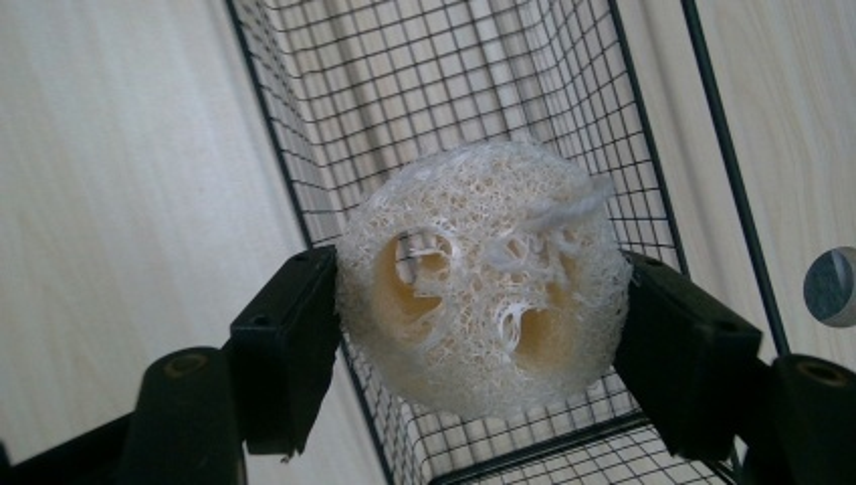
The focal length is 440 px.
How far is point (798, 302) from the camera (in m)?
0.265
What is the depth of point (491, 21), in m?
0.248
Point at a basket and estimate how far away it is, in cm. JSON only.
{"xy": [400, 79], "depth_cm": 24.9}
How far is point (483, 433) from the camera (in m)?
0.266
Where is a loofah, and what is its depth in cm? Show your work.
Location: (485, 267)
Endpoints: (338, 280), (628, 280)
Apparent size = 628 - 338 = 290 px
Real size ~ 5.4 cm
Depth = focal length * real size / apparent size = 440 * 5.4 / 290 = 8.2 cm
